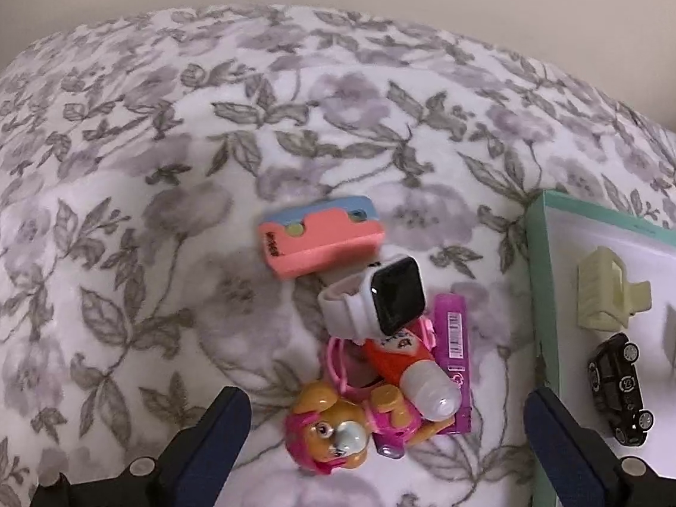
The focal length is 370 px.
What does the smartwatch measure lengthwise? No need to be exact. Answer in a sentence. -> Based on the photo, the length of the smartwatch is estimated at 5 centimeters.
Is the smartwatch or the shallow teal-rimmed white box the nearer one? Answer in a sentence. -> Between the smartwatch and the shallow teal-rimmed white box, the lens is nearest to the smartwatch.
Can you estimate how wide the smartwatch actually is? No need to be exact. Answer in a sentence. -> Side to side, the width of the smartwatch is about 3 centimeters.
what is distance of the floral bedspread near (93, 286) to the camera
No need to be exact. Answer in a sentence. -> As far as I can tell, the floral bedspread is 19 centimeters from the camera.
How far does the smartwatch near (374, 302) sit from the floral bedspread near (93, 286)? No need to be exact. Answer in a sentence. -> A straight line from the floral bedspread near (93, 286) to the smartwatch near (374, 302) would be 19 centimeters long.
